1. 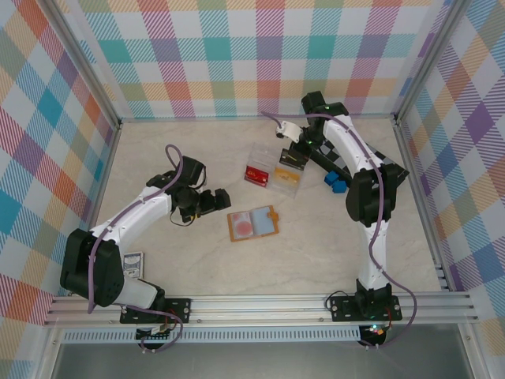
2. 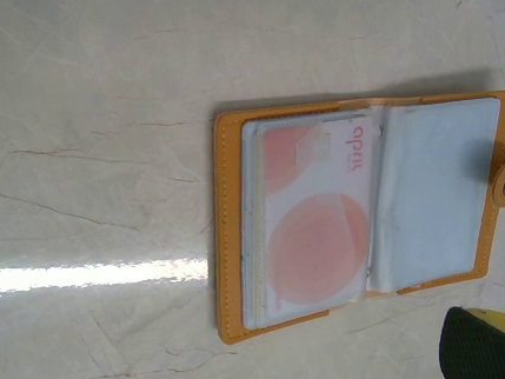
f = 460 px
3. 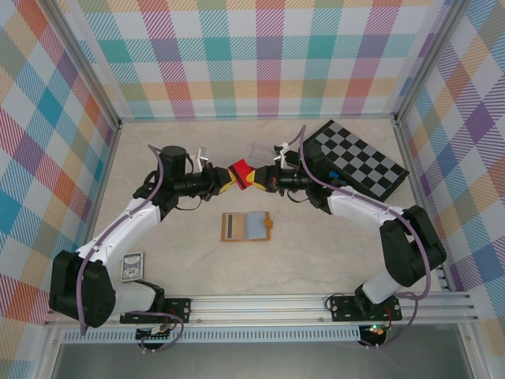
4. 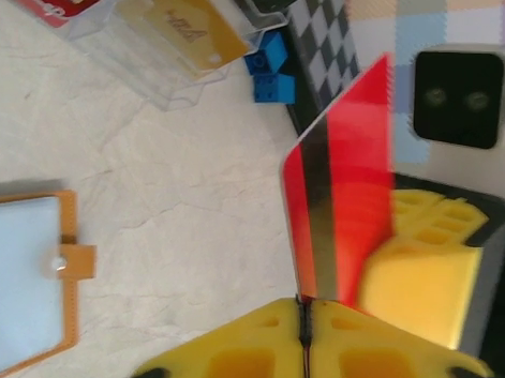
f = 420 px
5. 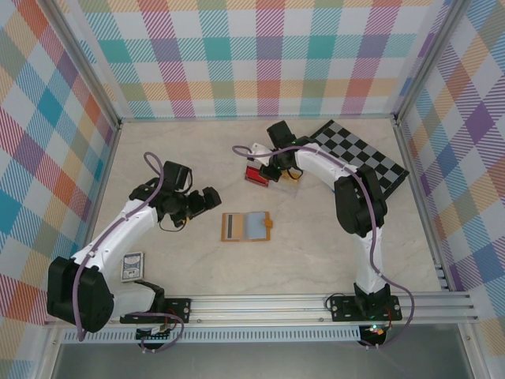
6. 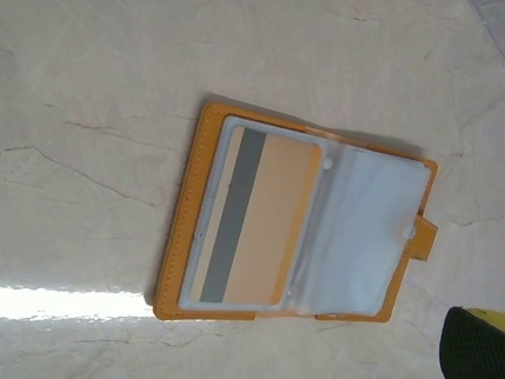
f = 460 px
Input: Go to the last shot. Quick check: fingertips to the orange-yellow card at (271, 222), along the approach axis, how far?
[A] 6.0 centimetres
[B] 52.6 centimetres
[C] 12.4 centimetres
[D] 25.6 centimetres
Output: [C]
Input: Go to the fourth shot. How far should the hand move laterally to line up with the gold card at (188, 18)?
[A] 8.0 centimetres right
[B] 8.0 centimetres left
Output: [B]
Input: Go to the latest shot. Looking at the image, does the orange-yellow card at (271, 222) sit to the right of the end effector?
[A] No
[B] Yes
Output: [B]
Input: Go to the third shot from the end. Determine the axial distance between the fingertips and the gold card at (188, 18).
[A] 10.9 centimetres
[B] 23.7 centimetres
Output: [B]
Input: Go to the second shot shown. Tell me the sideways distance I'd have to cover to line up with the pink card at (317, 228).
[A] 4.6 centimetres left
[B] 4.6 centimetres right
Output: [B]
